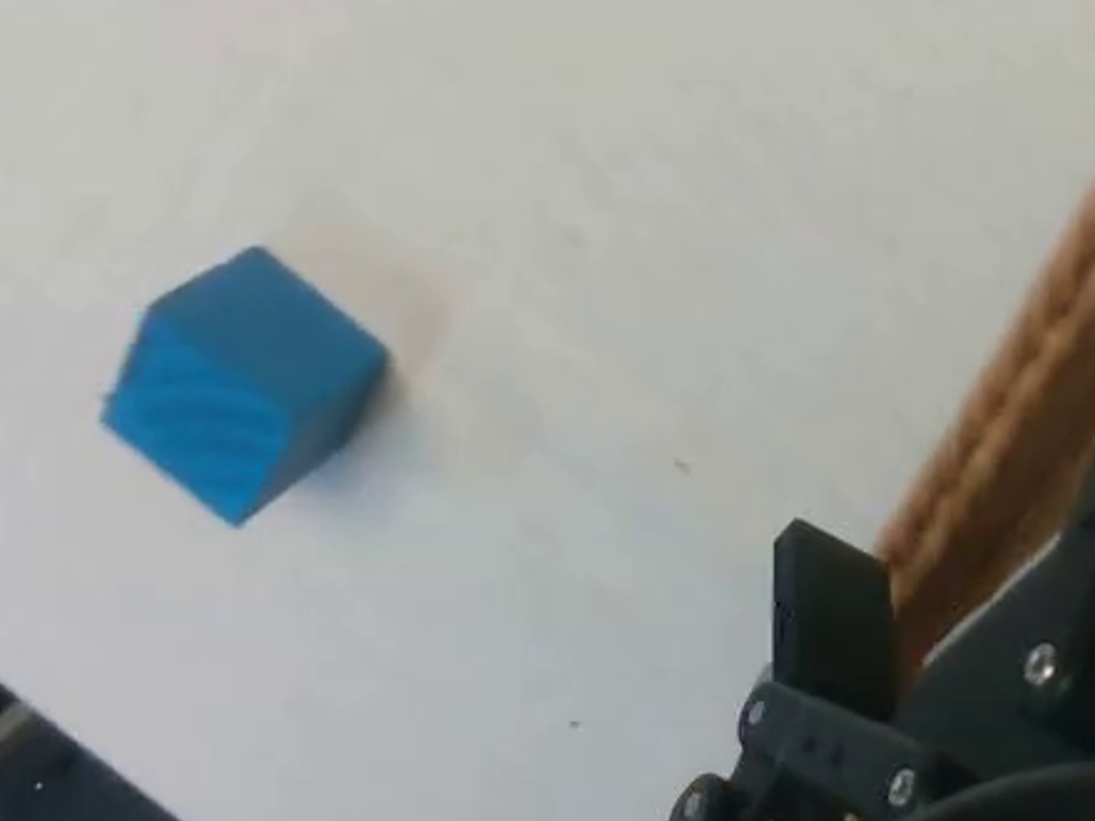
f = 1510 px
- I'm curious how wide the blue block at (x=247, y=379) is. (in inches) Round it.
= 3
